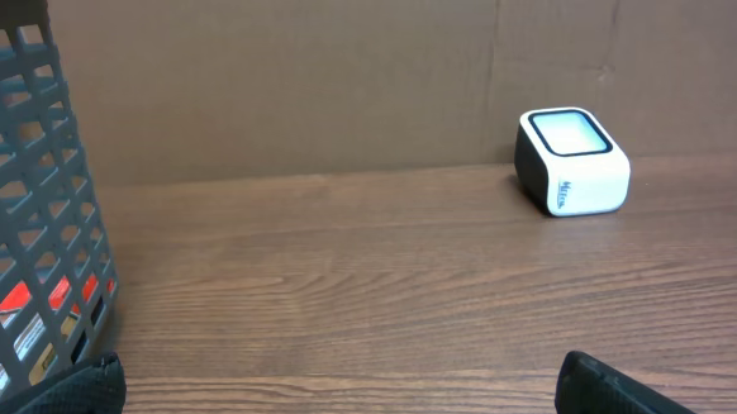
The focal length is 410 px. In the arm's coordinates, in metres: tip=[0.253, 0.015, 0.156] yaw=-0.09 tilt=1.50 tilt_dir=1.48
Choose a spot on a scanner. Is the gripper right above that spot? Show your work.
Scanner: at (571, 161)
Going straight down, the gripper lands: below the image
Error right in the image ≈ 0.254 m
Error up in the image ≈ 0.355 m
Image right, in the arm's axes = (cos(yaw), sin(yaw)) = (cos(-0.09), sin(-0.09)) = (0.996, -0.090)
Image up, in the arm's axes = (-sin(yaw), cos(yaw)) = (0.090, 0.996)
Move = error right * image right + error up * image up = 0.254 * (0.996, -0.090) + 0.355 * (0.090, 0.996) = (0.285, 0.331) m
New position = tip + move = (0.253, 0.015) + (0.285, 0.331) = (0.538, 0.346) m
Distance to move = sqrt(0.285^2 + 0.331^2) = 0.437 m
Lined up (within 0.02 m)? 0.437 >= 0.02, so no
